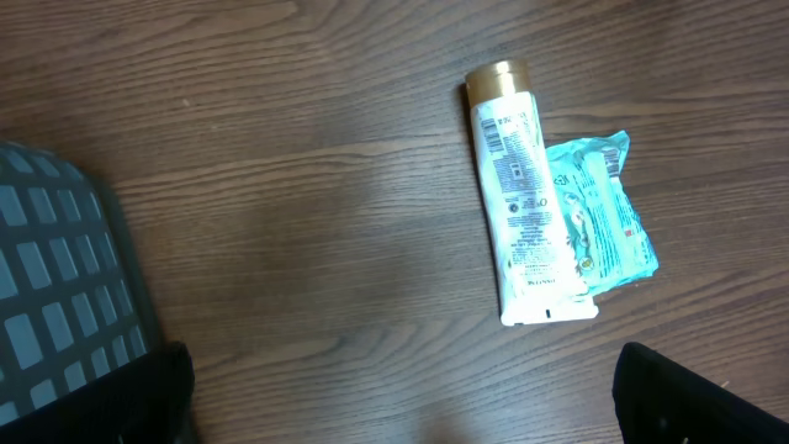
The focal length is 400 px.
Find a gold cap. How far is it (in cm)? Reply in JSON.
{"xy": [497, 79], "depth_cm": 29.4}
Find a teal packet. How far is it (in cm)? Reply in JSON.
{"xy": [609, 239], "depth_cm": 31.8}
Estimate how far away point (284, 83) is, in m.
0.332
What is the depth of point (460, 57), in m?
0.334
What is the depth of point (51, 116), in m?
0.328
